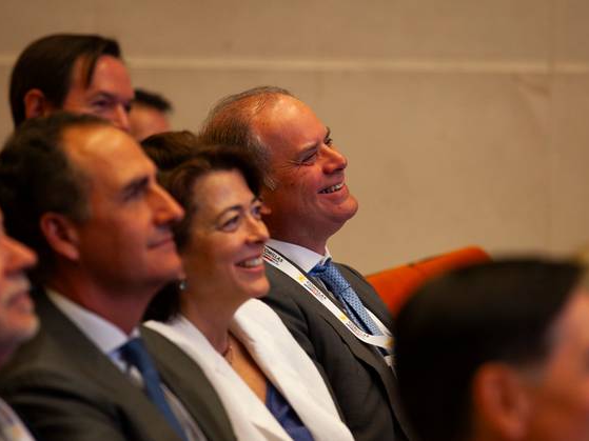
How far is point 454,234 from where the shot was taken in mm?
11493

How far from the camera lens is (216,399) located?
5.15 meters

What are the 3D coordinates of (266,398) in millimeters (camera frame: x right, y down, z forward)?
(-66, 414, 5735)

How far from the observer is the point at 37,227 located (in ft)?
14.9

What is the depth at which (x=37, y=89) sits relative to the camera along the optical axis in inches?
256

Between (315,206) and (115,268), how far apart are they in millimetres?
2410

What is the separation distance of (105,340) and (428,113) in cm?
685

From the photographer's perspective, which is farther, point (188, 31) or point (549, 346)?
point (188, 31)

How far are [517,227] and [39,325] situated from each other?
7157mm

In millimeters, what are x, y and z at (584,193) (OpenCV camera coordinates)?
(1353, -128, 11510)

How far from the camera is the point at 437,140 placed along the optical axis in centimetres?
1135

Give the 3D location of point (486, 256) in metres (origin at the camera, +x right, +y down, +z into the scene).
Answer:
(0.70, 0.13, 9.00)

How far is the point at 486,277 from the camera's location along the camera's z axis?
10.9 ft

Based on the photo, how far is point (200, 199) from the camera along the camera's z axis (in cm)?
544

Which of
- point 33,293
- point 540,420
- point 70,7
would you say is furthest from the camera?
point 70,7

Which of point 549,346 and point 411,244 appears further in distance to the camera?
point 411,244

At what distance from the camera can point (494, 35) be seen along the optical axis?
11.3 m

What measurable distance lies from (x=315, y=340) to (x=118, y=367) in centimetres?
183

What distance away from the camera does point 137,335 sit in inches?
187

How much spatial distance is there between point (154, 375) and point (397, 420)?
6.14 ft

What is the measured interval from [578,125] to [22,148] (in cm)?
715

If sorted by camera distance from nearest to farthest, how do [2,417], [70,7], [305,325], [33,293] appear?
[2,417], [33,293], [305,325], [70,7]

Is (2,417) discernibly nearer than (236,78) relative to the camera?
Yes
